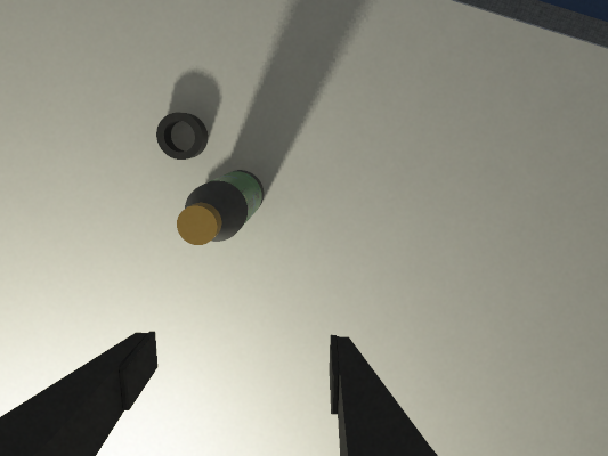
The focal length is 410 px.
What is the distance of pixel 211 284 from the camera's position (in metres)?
0.479

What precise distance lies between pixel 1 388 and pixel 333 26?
58.5 cm

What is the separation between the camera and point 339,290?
1.545 ft

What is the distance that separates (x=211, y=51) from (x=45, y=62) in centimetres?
17.5

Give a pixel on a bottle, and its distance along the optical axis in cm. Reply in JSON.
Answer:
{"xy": [220, 208], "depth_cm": 32.2}

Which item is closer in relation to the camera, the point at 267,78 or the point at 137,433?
the point at 267,78

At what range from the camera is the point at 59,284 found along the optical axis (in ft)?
1.613

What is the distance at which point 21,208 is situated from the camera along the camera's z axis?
0.472 metres

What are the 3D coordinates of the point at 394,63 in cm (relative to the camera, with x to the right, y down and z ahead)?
(9.2, -16.7, 40.8)

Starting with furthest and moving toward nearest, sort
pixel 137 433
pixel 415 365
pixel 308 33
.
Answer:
pixel 137 433 > pixel 415 365 > pixel 308 33

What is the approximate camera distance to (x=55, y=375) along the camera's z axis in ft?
1.714

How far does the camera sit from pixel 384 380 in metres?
0.495

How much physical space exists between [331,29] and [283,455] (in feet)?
1.666

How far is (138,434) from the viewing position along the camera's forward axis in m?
0.536

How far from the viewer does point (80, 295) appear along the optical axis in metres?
0.494

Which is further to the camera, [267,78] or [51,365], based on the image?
[51,365]

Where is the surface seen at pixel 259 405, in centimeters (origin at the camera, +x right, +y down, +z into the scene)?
(-5.4, 21.9, 51.5)

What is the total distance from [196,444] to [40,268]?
288 mm
